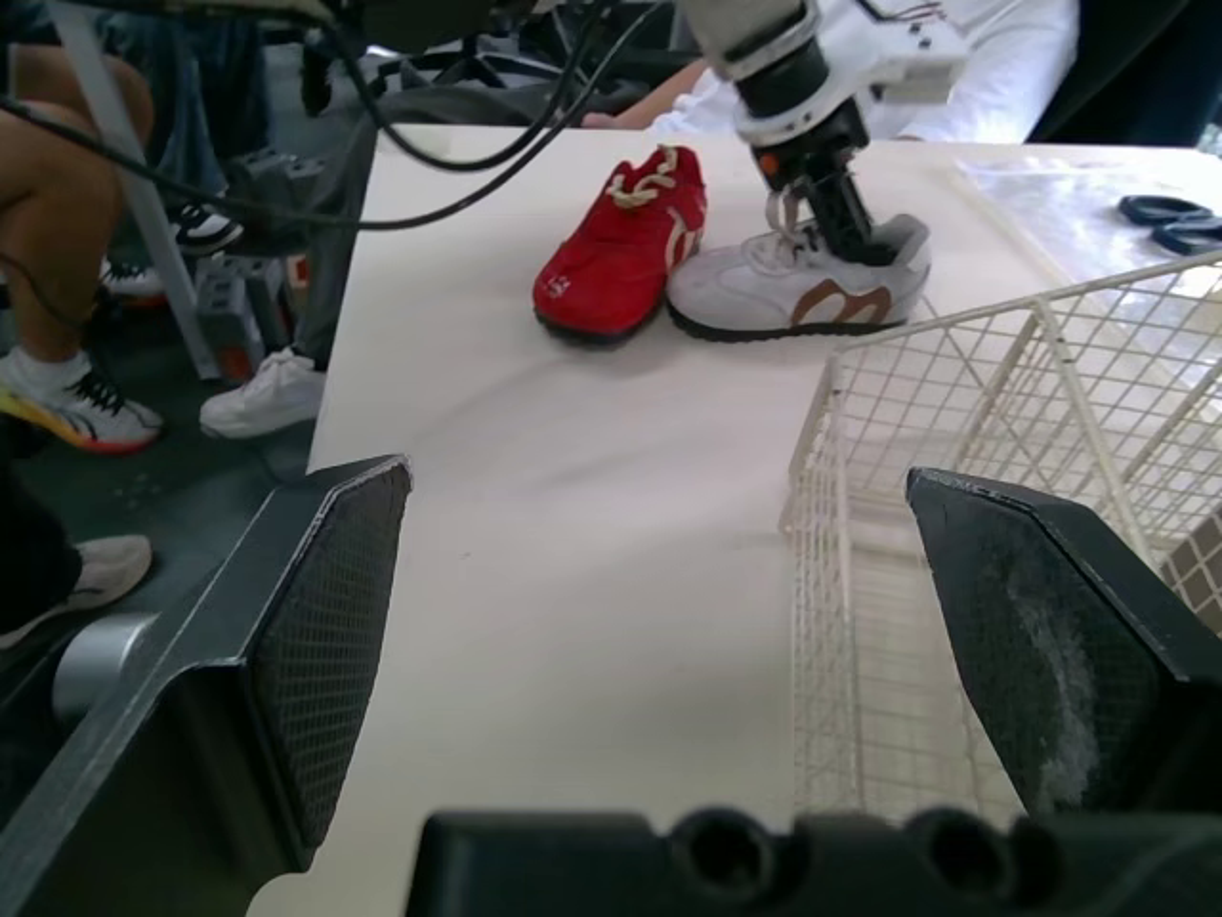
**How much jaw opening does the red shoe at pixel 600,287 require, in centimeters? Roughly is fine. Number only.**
6

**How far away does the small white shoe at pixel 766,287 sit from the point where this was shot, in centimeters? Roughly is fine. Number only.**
43

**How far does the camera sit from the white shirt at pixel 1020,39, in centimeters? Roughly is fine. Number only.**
81

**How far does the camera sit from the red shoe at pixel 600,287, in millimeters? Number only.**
428

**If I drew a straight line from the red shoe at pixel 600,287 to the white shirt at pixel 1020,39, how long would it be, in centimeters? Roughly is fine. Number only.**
70

